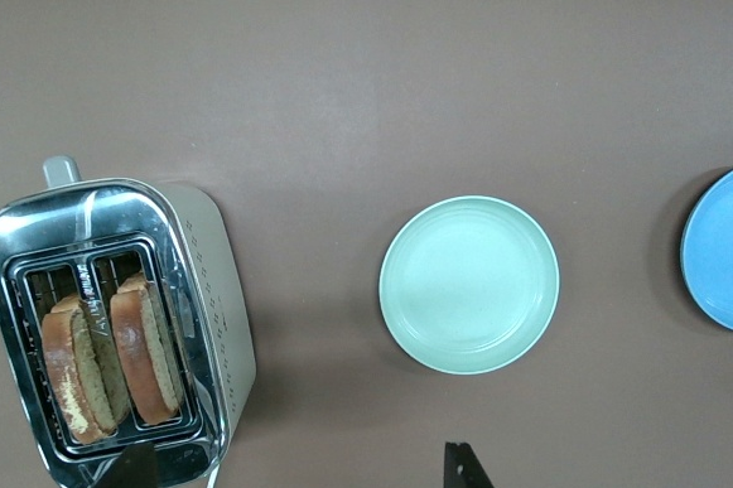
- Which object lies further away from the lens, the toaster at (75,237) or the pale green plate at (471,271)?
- the pale green plate
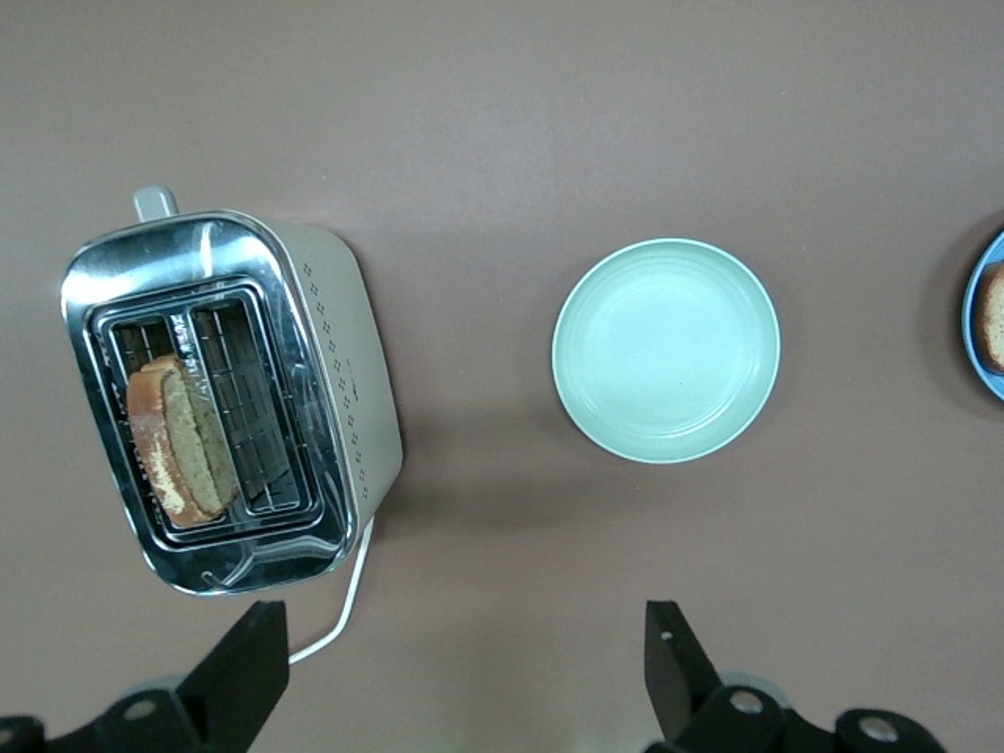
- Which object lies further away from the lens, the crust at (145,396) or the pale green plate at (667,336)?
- the pale green plate
